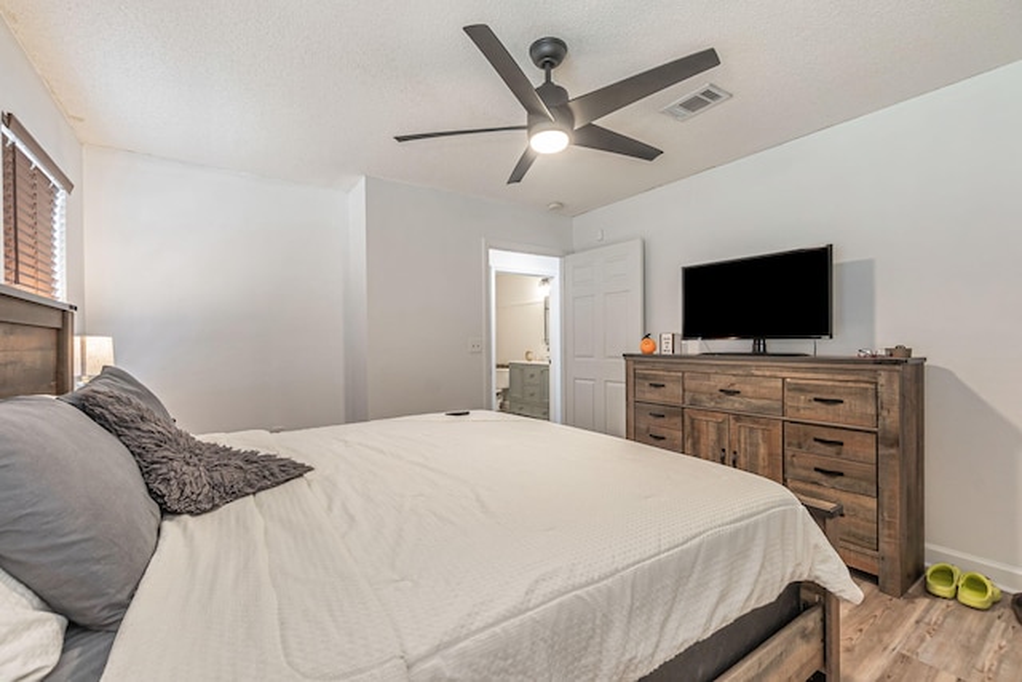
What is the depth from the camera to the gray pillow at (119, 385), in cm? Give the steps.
Opposite edges: (77, 389), (174, 420)
Physical size across the view ≈ 34.0 cm
Size in pixels = √((174 − 77)² + (420 − 389)²) = 102 px
Focal length ≈ 450 px
Depth = focal length × physical size ÷ size in pixels = 450 × 34.0 ÷ 102 = 150.0 cm
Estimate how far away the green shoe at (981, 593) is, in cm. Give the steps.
Opposite edges: (956, 591), (1000, 591)
Physical size across the view ≈ 19.7 cm
Size in pixels = 1000 − 956 = 44 px
Depth = focal length × physical size ÷ size in pixels = 450 × 19.7 ÷ 44 = 201.5 cm
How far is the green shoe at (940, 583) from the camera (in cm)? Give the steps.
Opposite edges: (924, 578), (960, 578)
Physical size across the view ≈ 16.6 cm
Size in pixels = 960 − 924 = 36 px
Depth = focal length × physical size ÷ size in pixels = 450 × 16.6 ÷ 36 = 207.5 cm
